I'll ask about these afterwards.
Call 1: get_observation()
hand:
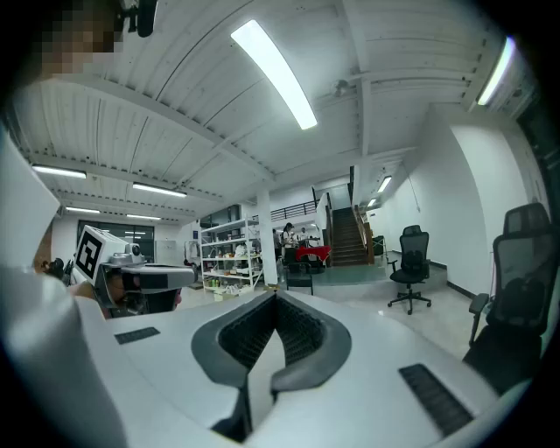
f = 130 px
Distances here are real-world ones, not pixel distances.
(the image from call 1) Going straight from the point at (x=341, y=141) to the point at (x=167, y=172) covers 3.48 m.
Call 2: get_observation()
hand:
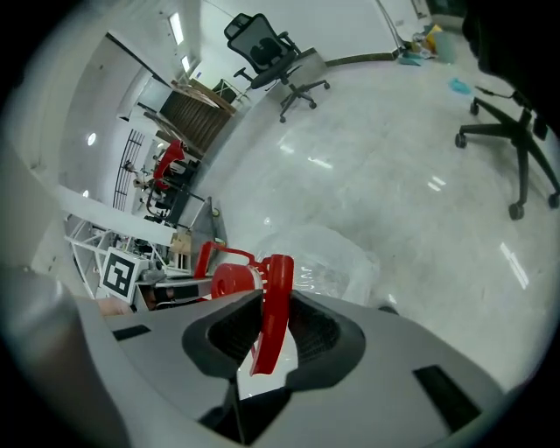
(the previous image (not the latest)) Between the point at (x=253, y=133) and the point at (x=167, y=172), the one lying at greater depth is the point at (x=167, y=172).
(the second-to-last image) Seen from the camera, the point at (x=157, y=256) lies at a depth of 4.59 m.
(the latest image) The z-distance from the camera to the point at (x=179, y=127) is 3.16 m.
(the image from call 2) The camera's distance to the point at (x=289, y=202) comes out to 0.84 m.
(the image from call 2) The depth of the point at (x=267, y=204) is 0.99 m.
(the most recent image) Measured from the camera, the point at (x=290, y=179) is 0.89 m away.
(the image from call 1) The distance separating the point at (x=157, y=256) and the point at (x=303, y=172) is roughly 6.67 m.
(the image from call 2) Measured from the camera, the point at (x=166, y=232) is 1.83 m away.
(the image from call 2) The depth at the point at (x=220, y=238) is 1.35 m.
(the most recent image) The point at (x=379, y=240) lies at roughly 0.45 m from the camera.
